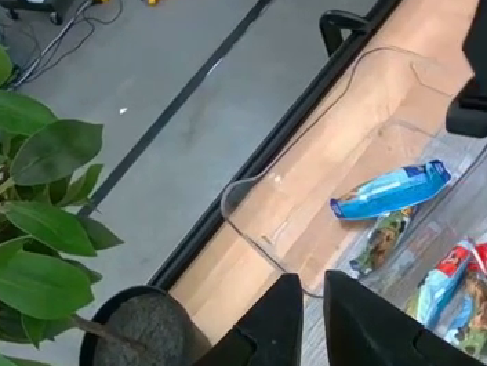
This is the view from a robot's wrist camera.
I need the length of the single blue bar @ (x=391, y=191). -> Around 130 mm.
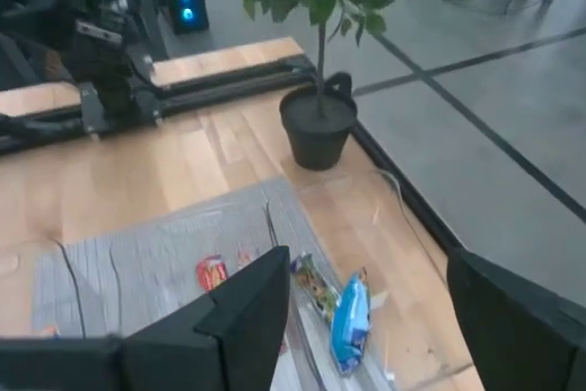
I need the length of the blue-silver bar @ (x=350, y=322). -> Around 109 mm.
